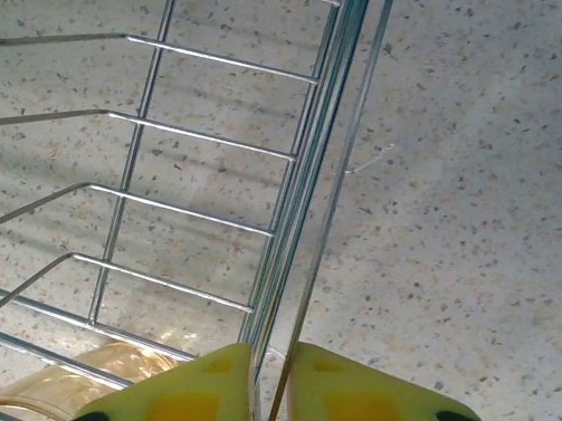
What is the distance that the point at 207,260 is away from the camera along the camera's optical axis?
198mm

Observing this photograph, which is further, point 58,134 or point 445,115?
point 58,134

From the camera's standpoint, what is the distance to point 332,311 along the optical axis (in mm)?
193

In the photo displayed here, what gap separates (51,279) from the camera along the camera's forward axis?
20.8 cm

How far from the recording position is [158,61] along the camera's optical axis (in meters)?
0.196

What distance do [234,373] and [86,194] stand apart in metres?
0.157

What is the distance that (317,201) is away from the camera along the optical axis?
0.627 ft

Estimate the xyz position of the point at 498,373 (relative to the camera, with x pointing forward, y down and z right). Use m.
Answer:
(0.186, 0.068, 0.091)

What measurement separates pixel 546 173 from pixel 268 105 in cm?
11.7

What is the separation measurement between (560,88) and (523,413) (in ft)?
0.439

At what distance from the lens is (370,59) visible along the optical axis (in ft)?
0.596

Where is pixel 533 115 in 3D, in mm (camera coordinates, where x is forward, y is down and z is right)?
(179, -38, 102)

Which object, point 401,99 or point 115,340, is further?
point 115,340

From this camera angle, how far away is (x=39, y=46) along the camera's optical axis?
20.2 centimetres

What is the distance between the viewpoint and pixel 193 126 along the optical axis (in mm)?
195

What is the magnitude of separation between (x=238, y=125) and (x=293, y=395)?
142mm

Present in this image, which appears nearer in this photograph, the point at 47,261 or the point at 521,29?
the point at 521,29

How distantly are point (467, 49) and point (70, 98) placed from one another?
17.8 centimetres

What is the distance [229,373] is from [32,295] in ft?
0.574

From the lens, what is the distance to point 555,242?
180mm

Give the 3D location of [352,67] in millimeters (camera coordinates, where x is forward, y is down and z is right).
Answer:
(186, -61, 30)
